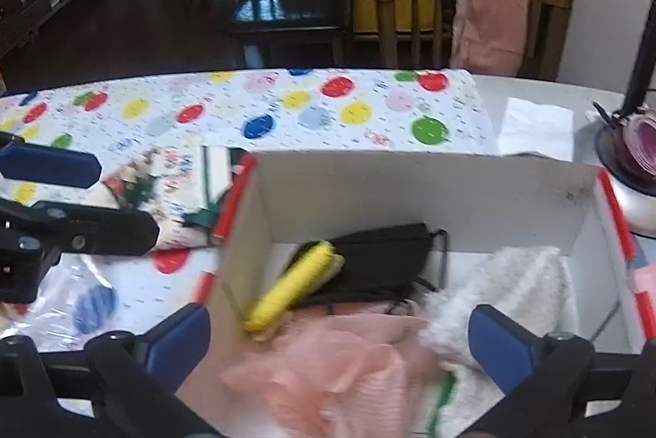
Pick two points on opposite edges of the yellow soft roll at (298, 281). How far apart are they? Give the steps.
Physical size ≈ 8.9 cm
Edge pixels: (244, 331), (335, 249)
Apparent size = √((335 − 244)² + (331 − 249)²) = 122 px
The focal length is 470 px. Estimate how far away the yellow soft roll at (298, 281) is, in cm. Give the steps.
Distance from the camera = focal length × physical size ÷ apparent size = 470 × 8.9 ÷ 122 = 34.3 cm
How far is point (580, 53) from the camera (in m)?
0.87
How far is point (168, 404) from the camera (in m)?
0.07
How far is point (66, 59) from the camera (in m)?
2.48
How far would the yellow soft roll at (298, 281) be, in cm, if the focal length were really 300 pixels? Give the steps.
Distance from the camera = focal length × physical size ÷ apparent size = 300 × 8.9 ÷ 122 = 21.9 cm
